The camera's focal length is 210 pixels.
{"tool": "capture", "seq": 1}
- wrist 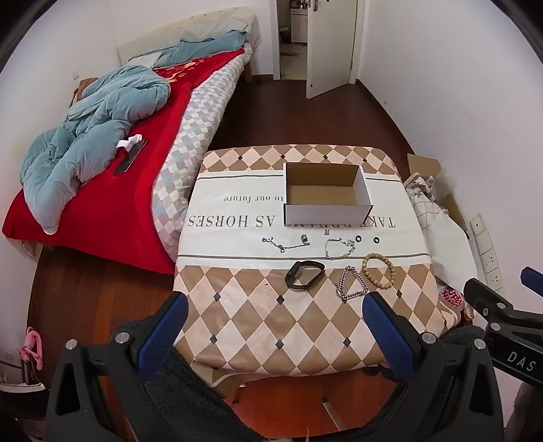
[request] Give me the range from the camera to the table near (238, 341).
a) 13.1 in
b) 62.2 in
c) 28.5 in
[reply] a)
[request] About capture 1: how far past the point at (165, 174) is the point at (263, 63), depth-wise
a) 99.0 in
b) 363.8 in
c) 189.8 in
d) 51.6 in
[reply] d)
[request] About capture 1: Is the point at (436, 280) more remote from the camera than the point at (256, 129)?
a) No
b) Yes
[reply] a)
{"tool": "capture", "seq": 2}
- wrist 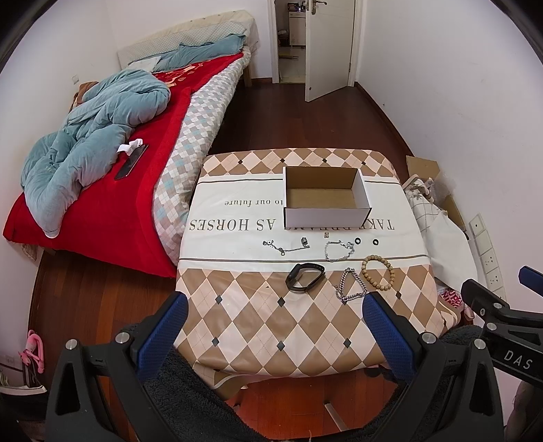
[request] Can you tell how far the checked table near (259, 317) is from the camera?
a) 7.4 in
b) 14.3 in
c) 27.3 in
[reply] b)
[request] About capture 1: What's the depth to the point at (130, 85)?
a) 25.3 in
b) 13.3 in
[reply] a)
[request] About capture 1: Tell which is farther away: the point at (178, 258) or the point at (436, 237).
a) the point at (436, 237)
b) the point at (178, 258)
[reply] a)
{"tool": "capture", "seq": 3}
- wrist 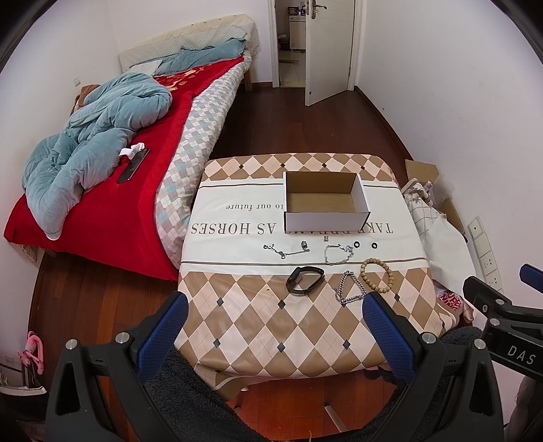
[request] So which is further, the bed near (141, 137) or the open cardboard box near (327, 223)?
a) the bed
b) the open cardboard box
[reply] a)
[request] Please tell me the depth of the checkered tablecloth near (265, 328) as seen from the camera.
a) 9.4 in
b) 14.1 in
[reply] b)
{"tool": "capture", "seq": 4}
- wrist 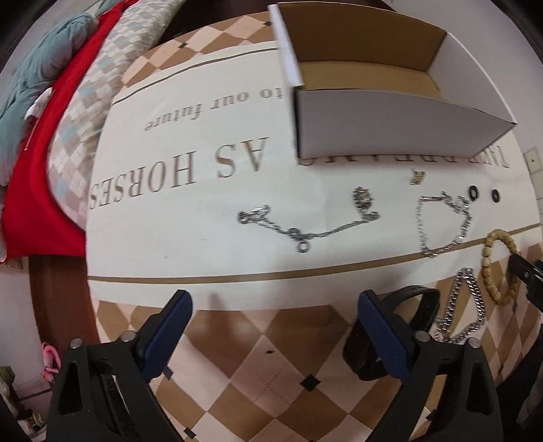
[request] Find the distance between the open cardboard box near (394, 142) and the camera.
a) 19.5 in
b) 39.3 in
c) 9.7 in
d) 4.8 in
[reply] d)
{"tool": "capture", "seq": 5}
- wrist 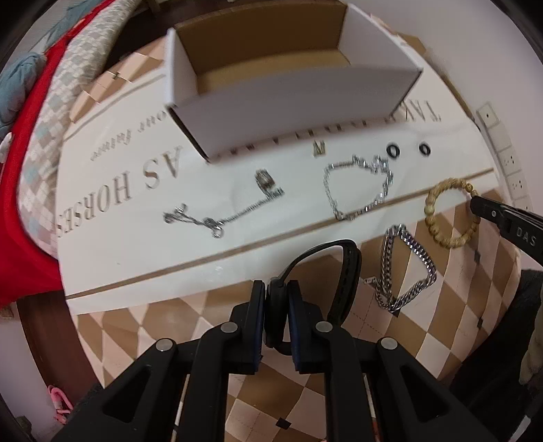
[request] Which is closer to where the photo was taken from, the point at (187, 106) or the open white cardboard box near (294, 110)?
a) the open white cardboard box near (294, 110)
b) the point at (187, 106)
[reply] b)
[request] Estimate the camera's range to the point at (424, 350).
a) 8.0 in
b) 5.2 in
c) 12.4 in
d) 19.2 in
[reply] b)
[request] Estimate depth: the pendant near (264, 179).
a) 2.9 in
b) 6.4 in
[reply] b)
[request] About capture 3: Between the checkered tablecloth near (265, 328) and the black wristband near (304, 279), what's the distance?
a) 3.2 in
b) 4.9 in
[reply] b)
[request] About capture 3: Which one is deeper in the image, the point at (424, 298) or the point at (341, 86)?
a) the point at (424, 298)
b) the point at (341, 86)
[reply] b)
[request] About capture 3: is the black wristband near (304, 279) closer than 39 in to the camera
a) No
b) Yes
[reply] b)
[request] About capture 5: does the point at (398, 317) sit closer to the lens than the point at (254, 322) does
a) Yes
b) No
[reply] b)
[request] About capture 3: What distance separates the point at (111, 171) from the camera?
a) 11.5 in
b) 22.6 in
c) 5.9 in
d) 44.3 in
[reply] b)
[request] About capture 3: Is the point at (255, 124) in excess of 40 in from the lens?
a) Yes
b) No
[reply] a)
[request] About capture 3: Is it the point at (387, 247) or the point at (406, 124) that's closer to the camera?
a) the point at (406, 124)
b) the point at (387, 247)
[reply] b)
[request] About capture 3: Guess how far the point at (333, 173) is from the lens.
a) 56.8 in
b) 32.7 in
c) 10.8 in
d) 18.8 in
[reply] d)
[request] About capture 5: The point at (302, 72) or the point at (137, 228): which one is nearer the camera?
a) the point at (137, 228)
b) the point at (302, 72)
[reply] b)
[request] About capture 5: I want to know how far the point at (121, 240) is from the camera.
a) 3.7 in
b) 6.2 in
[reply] b)
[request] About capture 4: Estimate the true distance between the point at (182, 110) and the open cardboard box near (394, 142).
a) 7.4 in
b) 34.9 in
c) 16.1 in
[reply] a)
